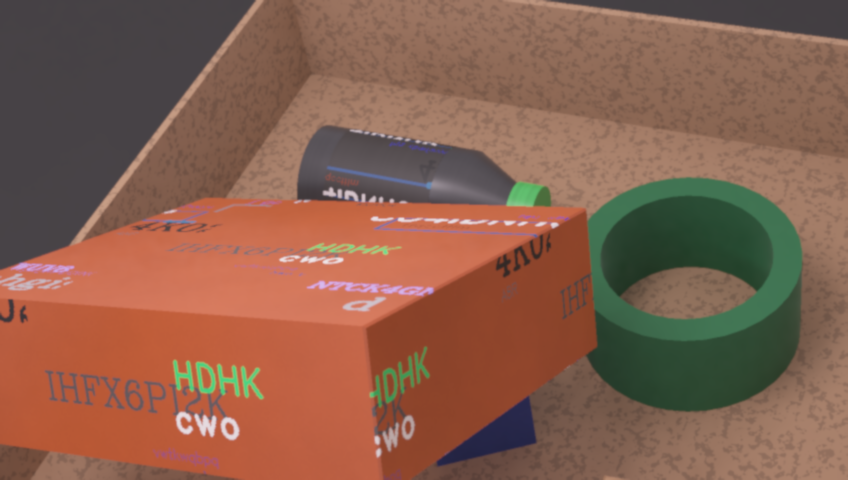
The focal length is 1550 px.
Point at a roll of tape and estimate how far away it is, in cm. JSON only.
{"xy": [704, 346], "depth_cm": 65.7}
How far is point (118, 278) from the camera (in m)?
0.576
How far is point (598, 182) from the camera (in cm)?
80.0
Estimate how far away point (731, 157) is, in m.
0.799
